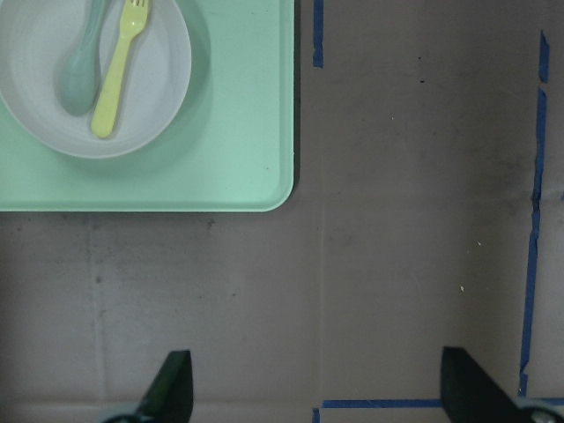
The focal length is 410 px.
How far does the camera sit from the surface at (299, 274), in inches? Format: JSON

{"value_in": 17.7}

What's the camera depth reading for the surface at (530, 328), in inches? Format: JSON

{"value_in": 18.0}

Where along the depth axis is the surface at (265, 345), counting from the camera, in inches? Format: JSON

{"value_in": 18.0}

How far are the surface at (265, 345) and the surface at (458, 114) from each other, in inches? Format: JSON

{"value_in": 12.8}

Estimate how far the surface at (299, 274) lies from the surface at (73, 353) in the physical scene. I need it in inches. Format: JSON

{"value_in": 10.6}

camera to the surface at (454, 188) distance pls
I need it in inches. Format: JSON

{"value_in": 17.3}

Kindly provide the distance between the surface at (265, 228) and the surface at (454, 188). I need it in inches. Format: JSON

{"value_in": 8.1}

